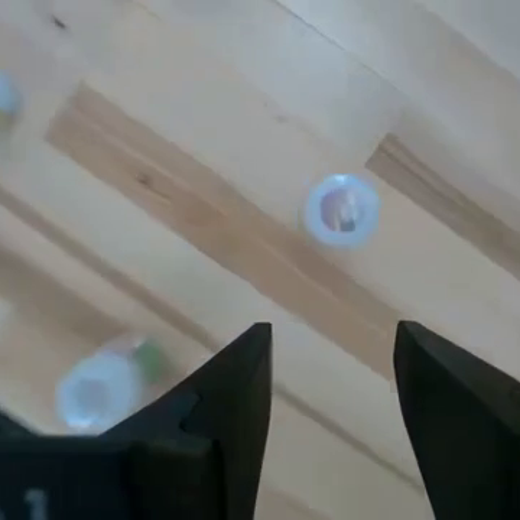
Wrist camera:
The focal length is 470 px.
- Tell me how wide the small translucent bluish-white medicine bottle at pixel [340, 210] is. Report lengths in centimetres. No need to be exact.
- 4 centimetres
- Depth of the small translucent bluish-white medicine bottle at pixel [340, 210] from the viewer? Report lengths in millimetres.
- I'd say 265 millimetres.
